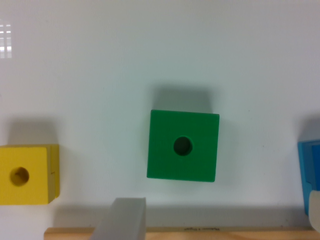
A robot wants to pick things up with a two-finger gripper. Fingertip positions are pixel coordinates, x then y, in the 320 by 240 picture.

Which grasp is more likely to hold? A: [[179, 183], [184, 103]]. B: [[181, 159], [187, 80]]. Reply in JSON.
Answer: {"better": "A", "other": "finger_hits_object"}

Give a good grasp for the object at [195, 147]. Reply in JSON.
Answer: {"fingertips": [[137, 141], [224, 144]]}

